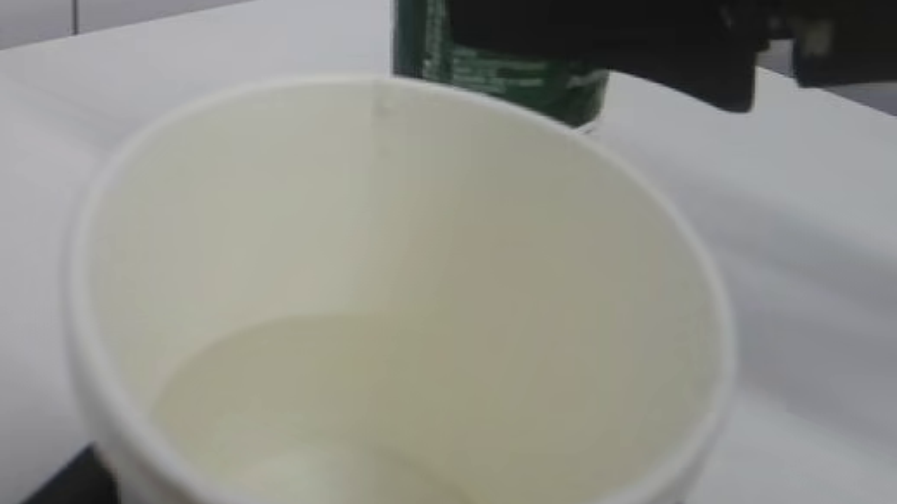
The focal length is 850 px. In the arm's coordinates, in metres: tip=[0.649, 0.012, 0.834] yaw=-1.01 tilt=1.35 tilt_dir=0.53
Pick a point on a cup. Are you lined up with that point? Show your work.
Cup: at (395, 380)
Going straight down, the gripper lands: below the picture
Error right in the picture ≈ 0.007 m
Error up in the picture ≈ 0.020 m
Picture right, in the arm's axes = (cos(yaw), sin(yaw)) = (cos(-1.01), sin(-1.01)) = (0.532, -0.847)
Picture up, in the arm's axes = (-sin(yaw), cos(yaw)) = (0.847, 0.532)
Move = error right × picture right + error up × picture up = 0.007 × (0.532, -0.847) + 0.020 × (0.847, 0.532) = (0.021, 0.005) m
Target = tip + move = (0.649, 0.012) + (0.021, 0.005) = (0.670, 0.017) m
Distance to move = √(0.021² + 0.005²) = 0.022 m
Lined up (within 0.02 m)? 0.022 ≥ 0.02, so no
